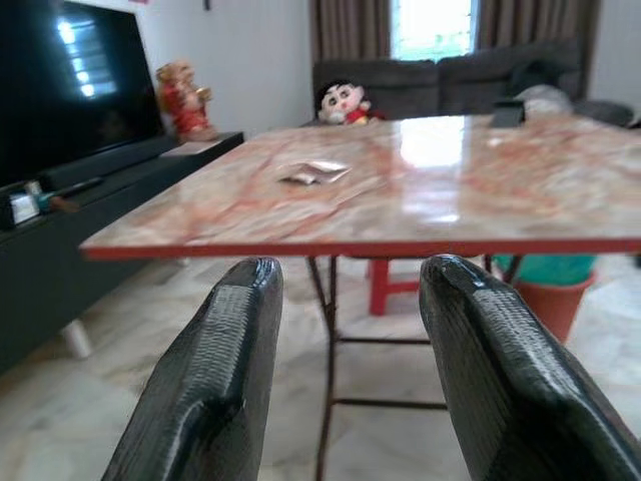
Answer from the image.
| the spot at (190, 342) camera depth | 6.3 cm |
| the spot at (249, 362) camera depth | 6.1 cm |
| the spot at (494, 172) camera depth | 61.0 cm |
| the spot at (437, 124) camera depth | 105.9 cm |
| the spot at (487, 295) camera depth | 7.2 cm |
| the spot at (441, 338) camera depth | 8.7 cm |
